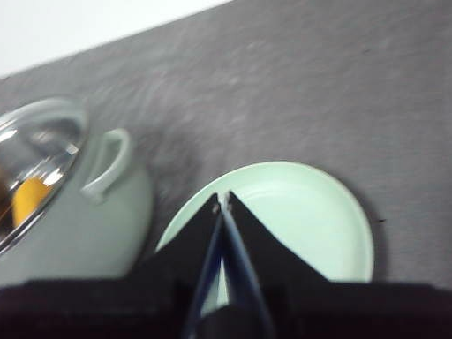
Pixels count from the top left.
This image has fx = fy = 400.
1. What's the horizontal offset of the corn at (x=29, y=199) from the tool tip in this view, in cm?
20.9 cm to the left
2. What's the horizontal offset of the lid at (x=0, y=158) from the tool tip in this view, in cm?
26.2 cm to the left
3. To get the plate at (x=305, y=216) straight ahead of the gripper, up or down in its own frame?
Down
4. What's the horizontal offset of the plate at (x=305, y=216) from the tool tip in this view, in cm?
7.6 cm to the right
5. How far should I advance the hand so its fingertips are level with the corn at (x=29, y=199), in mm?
About 259 mm
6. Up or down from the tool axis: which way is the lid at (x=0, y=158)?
Down
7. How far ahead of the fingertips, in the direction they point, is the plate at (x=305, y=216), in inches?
About 7.8 in
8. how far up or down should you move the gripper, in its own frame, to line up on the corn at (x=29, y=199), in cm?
15.8 cm down
